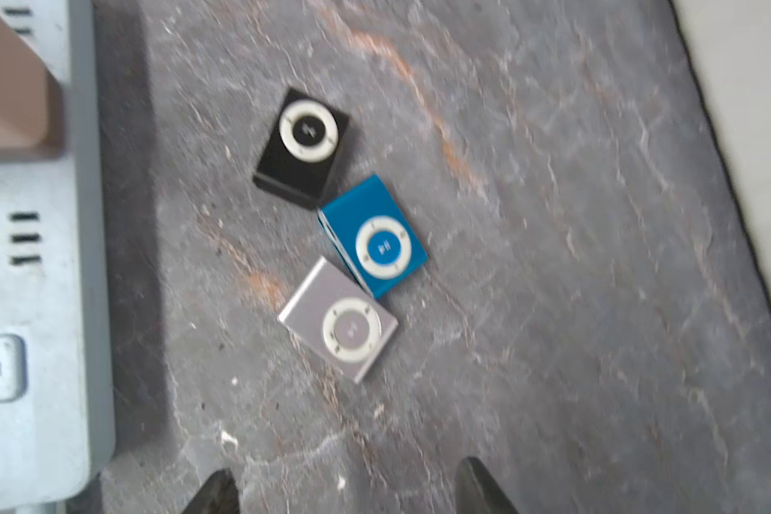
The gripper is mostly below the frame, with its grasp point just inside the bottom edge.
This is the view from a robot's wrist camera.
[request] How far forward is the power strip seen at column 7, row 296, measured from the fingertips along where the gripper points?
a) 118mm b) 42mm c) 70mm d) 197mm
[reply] b) 42mm
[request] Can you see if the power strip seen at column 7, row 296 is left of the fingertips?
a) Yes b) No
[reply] a) Yes
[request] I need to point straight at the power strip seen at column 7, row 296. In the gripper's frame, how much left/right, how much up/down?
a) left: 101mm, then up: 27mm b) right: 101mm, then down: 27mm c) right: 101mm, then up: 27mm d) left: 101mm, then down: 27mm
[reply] a) left: 101mm, then up: 27mm
